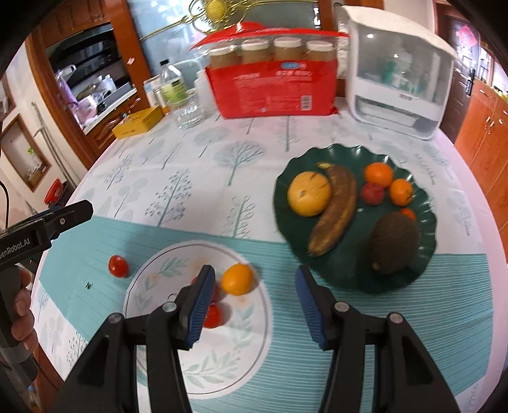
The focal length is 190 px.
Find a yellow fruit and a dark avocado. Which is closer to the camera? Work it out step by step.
Yellow fruit: at (309, 197), depth ≈ 21.4 cm
Dark avocado: at (394, 243), depth ≈ 15.6 cm
Comparison: 15.6 < 21.4
Closer: dark avocado
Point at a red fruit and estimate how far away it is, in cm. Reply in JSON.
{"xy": [372, 193], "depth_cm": 22.2}
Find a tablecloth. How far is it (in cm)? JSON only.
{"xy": [197, 365], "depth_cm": 16.3}
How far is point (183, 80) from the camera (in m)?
0.47
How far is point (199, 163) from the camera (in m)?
0.35
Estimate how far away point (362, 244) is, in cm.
21.2
